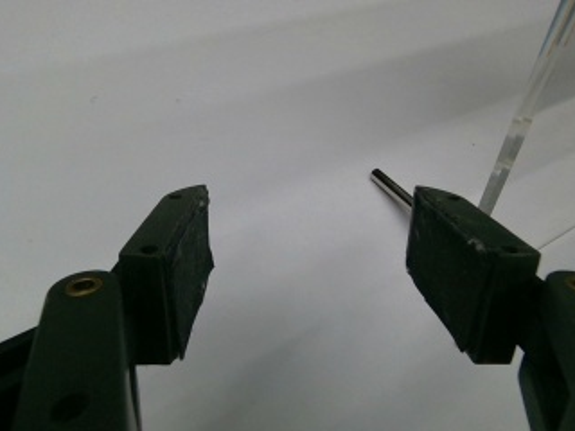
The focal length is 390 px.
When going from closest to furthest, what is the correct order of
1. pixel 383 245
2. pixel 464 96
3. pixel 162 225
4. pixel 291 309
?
1. pixel 162 225
2. pixel 291 309
3. pixel 383 245
4. pixel 464 96

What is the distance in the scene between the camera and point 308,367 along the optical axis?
5.27 inches

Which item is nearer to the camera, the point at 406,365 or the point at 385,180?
the point at 406,365

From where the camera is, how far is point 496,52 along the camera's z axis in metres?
0.29

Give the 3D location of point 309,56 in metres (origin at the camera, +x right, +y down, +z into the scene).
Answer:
(0.015, -0.105, 0.259)

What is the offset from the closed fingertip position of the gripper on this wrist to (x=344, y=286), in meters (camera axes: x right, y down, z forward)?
(0.014, 0.021, 0.042)

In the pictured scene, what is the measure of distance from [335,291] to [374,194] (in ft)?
0.19

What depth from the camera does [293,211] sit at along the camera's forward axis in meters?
0.18

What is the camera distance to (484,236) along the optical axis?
8.0 centimetres

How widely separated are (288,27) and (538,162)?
0.609ft

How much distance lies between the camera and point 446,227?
8.8cm

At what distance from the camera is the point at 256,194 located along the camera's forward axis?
180 mm

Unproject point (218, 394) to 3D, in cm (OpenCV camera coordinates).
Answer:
(-2.2, 5.8, 12.5)

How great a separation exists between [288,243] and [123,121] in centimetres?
11.2

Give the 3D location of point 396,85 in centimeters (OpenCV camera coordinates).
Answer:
(6.9, -8.2, 24.7)

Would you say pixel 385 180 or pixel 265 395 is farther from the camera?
pixel 385 180

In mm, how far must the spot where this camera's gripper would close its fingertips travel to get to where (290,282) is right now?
45

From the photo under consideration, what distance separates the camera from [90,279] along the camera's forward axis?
0.07 meters

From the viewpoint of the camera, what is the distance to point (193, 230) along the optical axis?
91mm

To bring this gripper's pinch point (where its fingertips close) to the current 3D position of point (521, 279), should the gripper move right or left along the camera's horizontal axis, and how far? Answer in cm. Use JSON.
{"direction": "right", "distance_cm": 3.6}

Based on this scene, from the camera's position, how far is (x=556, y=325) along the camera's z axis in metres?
0.07

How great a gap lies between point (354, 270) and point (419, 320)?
0.03 m

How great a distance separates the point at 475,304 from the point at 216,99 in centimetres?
18.3

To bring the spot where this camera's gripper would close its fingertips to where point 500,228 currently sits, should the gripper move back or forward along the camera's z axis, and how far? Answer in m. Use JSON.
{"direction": "back", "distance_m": 0.031}

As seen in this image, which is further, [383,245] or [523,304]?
[383,245]

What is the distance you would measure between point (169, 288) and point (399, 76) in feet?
0.75

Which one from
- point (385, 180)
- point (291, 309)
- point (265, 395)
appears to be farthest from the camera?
point (385, 180)
